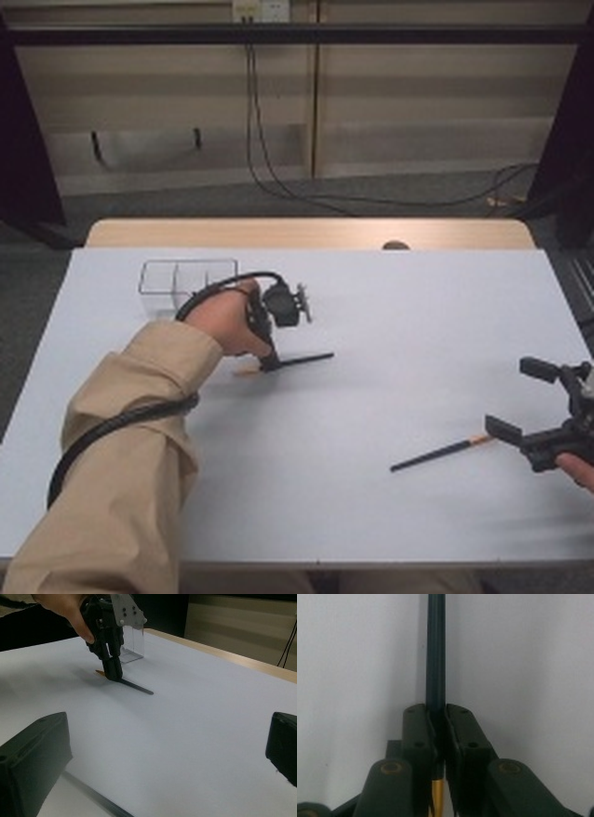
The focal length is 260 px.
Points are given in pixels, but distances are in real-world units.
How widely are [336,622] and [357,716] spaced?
0.039 meters

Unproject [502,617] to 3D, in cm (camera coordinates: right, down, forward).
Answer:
(2.3, -3.6, 11.3)

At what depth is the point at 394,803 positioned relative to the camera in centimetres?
5.4

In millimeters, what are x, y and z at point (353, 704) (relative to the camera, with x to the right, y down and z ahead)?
(-38, -1, 106)

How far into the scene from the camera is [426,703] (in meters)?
0.102

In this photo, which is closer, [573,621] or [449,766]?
[449,766]

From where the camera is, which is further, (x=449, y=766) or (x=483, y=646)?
(x=483, y=646)

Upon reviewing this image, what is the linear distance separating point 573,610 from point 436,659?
0.062 meters

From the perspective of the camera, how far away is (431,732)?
8.6 centimetres

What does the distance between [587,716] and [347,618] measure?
0.363 ft

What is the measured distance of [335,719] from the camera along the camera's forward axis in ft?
0.346

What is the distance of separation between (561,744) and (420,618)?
0.270ft

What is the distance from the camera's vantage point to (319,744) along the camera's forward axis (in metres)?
0.105

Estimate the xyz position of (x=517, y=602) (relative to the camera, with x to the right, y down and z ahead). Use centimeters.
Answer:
(2.9, -4.2, 11.4)

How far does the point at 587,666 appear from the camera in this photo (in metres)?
0.122

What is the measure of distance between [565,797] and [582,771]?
0.014 m

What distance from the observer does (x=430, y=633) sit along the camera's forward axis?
106 mm

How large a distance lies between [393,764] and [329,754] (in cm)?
5.4

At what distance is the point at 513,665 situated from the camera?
0.116 metres

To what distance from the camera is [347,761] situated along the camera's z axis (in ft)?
0.355
